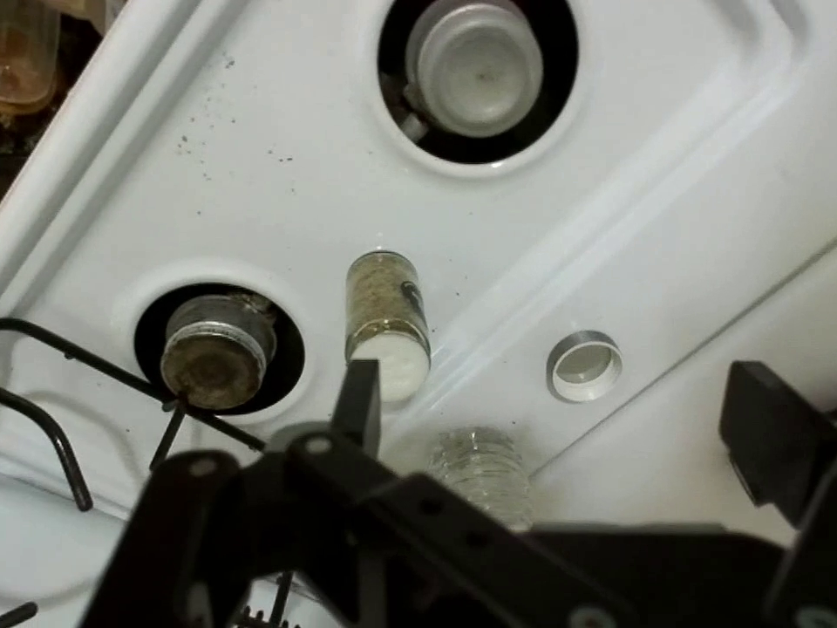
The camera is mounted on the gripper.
What width must the gripper clear to close on the burner at (215, 365)?
(A) 0.120 m
(B) 0.064 m
-> (B)
Along the viewing direction, how far away is the burner at (215, 365)?
(A) 0.055 m
(B) 0.201 m
(C) 0.383 m
(D) 0.105 m
-> (C)
